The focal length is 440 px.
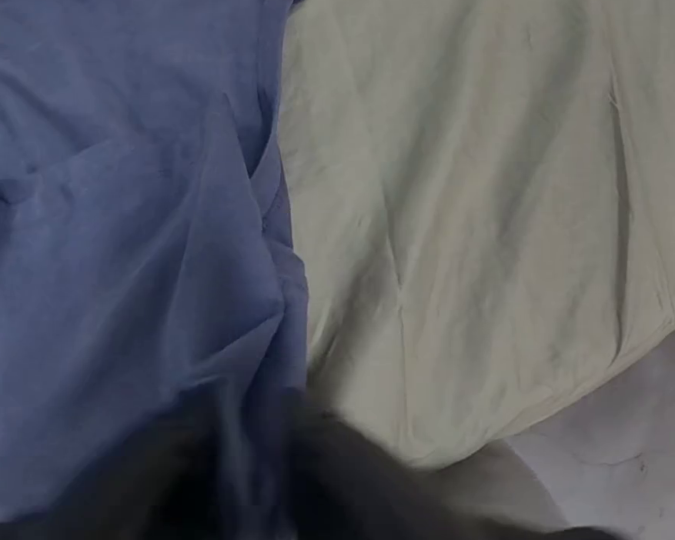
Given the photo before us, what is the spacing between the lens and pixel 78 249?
7.03 inches

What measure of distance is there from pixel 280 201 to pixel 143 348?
85 mm

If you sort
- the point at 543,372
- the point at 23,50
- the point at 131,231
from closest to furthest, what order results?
1. the point at 543,372
2. the point at 131,231
3. the point at 23,50

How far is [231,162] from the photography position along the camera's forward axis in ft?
0.62

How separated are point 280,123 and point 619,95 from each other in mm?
183

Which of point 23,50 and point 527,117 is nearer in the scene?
point 527,117

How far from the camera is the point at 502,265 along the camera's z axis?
17.1 cm

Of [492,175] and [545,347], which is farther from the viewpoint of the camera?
[492,175]

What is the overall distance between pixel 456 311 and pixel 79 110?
0.741 ft

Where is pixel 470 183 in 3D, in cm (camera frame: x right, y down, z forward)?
(5.8, -3.5, 18.3)

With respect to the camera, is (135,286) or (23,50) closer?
(135,286)

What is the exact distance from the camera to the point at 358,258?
17.5 cm

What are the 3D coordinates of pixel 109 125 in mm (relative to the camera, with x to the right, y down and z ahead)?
(-121, -77, 204)

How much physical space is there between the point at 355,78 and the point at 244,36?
75 mm

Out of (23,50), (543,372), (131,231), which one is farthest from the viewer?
(23,50)

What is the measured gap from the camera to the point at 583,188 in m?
0.18

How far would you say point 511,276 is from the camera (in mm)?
169

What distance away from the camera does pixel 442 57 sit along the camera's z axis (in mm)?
208

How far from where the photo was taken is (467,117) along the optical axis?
19.4 cm

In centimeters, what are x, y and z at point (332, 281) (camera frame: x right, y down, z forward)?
(-0.2, 0.5, 17.3)

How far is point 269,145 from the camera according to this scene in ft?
0.64

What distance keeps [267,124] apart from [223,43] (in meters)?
0.07

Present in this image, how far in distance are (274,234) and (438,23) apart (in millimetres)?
154
